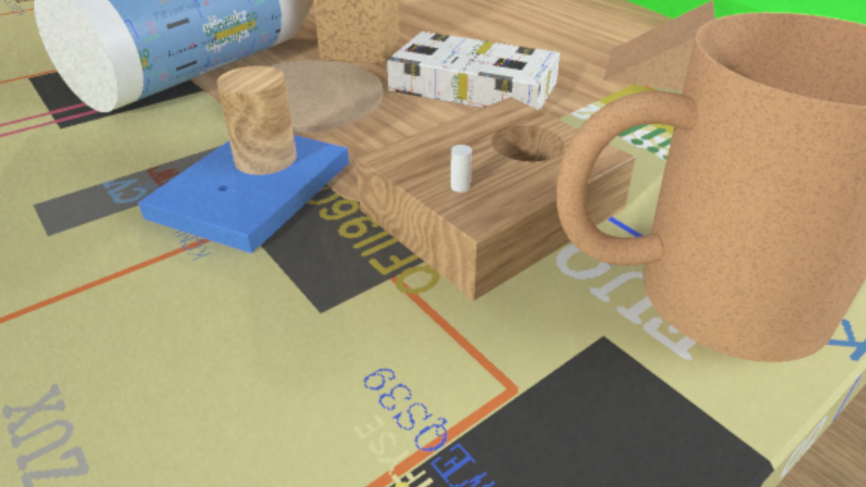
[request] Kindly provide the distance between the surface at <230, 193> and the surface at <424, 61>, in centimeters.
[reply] 14
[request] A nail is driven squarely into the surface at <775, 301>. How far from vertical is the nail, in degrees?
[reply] 88
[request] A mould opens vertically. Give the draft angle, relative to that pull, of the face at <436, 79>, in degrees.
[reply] 0
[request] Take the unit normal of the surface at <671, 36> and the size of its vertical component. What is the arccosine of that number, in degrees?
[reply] 35
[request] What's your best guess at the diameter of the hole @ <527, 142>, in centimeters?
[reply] 3
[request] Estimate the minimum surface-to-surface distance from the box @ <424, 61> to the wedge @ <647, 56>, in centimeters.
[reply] 3
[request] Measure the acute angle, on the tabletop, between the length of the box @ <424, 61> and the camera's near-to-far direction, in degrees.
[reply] 67
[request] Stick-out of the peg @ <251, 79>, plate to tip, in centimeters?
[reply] 4
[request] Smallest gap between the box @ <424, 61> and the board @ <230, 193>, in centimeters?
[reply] 8
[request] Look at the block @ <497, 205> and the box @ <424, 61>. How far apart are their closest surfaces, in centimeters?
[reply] 3
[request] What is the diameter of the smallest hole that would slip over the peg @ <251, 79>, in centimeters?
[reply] 3
